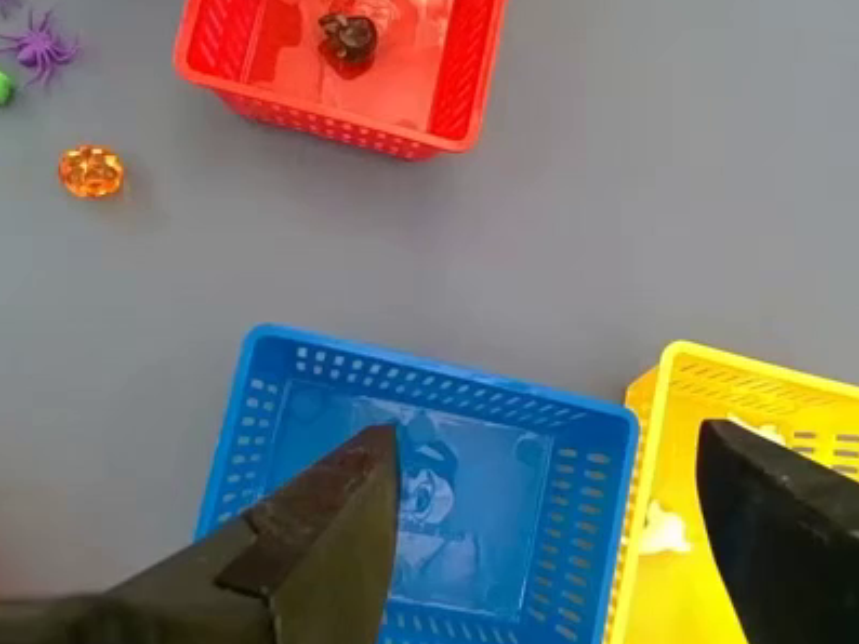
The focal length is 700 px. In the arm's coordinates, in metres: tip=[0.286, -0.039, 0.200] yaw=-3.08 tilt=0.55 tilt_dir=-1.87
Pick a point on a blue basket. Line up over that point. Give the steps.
Blue basket: at (418, 508)
Where the gripper would land: (402, 457)
Gap right in the picture ~ 0.008 m
Gap up in the picture ~ -0.023 m
Picture right, in the arm's axes = (cos(yaw), sin(yaw)) = (cos(-3.08), sin(-3.08)) = (-0.998, -0.062)
Picture up, in the arm's axes = (-sin(yaw), cos(yaw)) = (0.062, -0.998)
Move = gap right * picture right + gap up * picture up = 0.008 * (-0.998, -0.062) + (-0.023) * (0.062, -0.998) = (-0.009, 0.022) m
New position = tip + move = (0.286, -0.039) + (-0.009, 0.022) = (0.277, -0.017) m
Length of the move = sqrt((-0.009)**2 + 0.022**2) = 0.024 m
Lined up already (within 0.02 m)? 0.024 >= 0.02, so no
